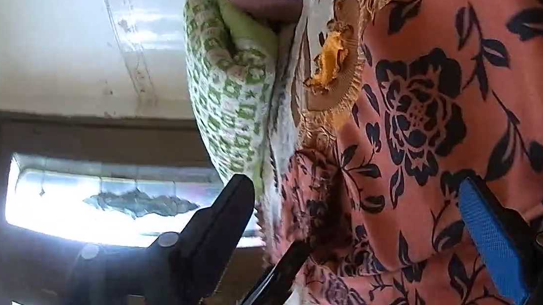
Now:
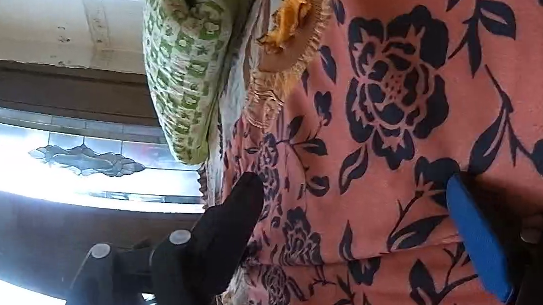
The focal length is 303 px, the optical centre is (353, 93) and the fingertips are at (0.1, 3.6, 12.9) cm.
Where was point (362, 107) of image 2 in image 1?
[395, 135]
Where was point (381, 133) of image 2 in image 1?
[410, 156]
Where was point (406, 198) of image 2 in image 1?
[436, 207]
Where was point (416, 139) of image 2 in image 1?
[439, 157]
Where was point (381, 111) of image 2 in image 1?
[408, 137]
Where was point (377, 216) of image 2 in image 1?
[420, 225]
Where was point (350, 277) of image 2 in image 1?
[404, 278]
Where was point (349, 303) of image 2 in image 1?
[404, 300]
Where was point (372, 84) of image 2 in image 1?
[399, 115]
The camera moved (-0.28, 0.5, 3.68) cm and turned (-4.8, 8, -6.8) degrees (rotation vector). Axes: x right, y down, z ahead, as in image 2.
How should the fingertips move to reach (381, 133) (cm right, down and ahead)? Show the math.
In image 1: (410, 156)
Lens distortion: too large to triangulate
Estimated depth ≈ 14.8 cm
Right of the camera = (x − centre x) × depth ÷ focal length = (381 − 353) × 14.8 ÷ 303 = 1.4 cm
Down from the camera = (y − centre y) × depth ÷ focal length = (133 − 93) × 14.8 ÷ 303 = 2.0 cm
From the fingertips = (right, down, depth) − fingertips = (1.4, 2.0, 14.8) − (0.1, 3.6, 12.9) = (1.3, -1.6, 1.9) cm
Would closing now pinch that exact spot? no
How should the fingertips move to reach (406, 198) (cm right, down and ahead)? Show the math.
In image 1: (436, 207)
Lens distortion: too large to triangulate
Estimated depth ≈ 13.0 cm
Right of the camera ≈ 2.4 cm
Down from the camera ≈ 4.8 cm
From the fingertips = (right, down, depth) − fingertips = (2.4, 4.8, 13.0) − (0.1, 3.6, 12.9) = (2.3, 1.2, 0.1) cm
Would closing now pinch that exact spot? maybe
